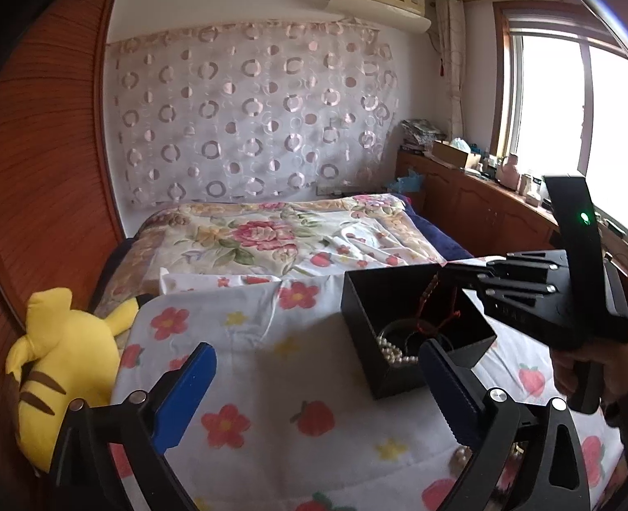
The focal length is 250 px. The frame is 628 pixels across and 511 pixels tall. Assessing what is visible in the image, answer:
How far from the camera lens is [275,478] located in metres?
0.135

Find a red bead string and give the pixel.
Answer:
[431,288]

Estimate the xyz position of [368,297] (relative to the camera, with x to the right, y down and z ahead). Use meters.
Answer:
(0.064, 0.049, 0.287)

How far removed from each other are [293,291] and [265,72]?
1847 mm

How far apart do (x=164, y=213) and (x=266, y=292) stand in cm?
105.8

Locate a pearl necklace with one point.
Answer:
[390,354]

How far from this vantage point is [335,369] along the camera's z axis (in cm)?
22.8

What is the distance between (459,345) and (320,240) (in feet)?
2.620

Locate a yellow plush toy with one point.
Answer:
(68, 354)

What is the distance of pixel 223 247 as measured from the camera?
0.925 meters

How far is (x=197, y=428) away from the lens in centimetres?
16.4

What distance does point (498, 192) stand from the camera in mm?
1175

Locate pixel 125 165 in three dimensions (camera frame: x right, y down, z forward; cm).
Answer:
(-147.9, -73.5, 149.1)

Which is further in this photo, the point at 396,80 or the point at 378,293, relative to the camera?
the point at 396,80

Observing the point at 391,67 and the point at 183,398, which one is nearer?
the point at 183,398

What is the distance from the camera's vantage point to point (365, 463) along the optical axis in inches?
5.75

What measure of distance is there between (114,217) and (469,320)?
4.174ft

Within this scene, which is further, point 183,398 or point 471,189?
point 471,189

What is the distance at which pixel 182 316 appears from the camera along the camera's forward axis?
0.278 meters

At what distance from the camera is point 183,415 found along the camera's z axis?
6.8 centimetres

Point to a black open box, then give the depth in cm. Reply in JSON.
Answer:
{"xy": [359, 305], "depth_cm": 22.6}
